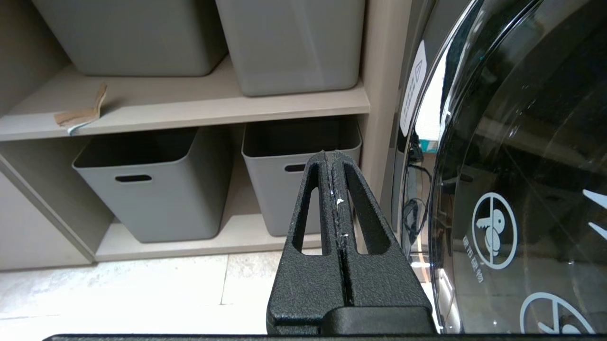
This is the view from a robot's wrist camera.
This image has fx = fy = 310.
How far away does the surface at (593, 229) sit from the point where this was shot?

roughly 14.0 centimetres

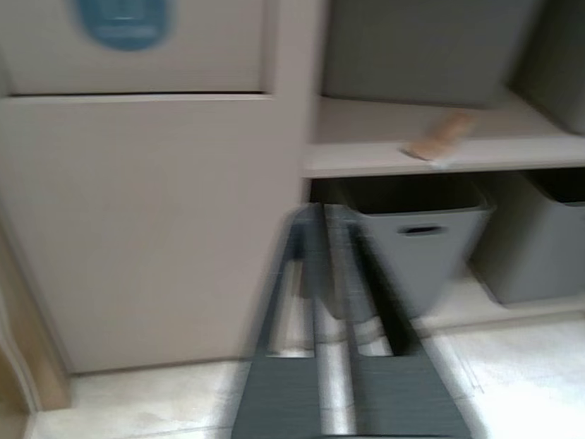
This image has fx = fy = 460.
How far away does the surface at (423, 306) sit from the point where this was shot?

roughly 97.1 centimetres

